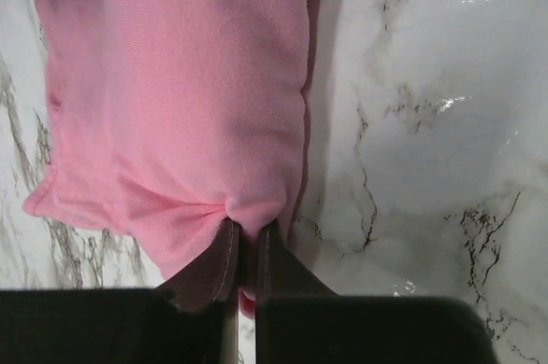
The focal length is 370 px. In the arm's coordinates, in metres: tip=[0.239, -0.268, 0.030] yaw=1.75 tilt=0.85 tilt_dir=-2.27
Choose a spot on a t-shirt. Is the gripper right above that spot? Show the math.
T-shirt: pixel (175, 91)
Spot straight below the gripper: (279, 214)
Gap right in the image ≈ -0.012 m
Gap up in the image ≈ 0.054 m
Image right, in the arm's axes = (cos(yaw), sin(yaw)) = (cos(1.75), sin(1.75)) = (-0.178, 0.984)
Image up, in the arm's axes = (-sin(yaw), cos(yaw)) = (-0.984, -0.178)
Move = gap right * image right + gap up * image up = -0.012 * (-0.178, 0.984) + 0.054 * (-0.984, -0.178) = (-0.051, -0.021) m
Goal = tip + move = (0.239, -0.268) + (-0.051, -0.021) = (0.188, -0.289) m
Length of the move = sqrt((-0.051)^2 + (-0.021)^2) = 0.055 m
Lined up (within 0.02 m)? 0.055 >= 0.02, so no
